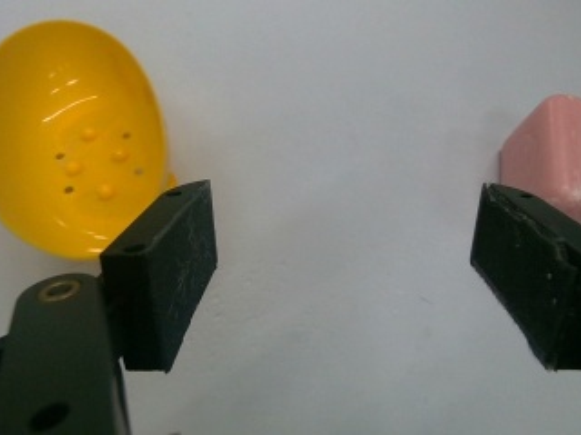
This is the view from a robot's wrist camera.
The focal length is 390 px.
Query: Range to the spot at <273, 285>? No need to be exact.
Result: 201 millimeters
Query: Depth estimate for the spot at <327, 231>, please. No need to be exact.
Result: 217 millimeters
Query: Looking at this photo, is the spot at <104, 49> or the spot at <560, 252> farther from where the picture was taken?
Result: The spot at <104, 49>
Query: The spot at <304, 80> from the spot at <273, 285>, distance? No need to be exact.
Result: 146 millimeters
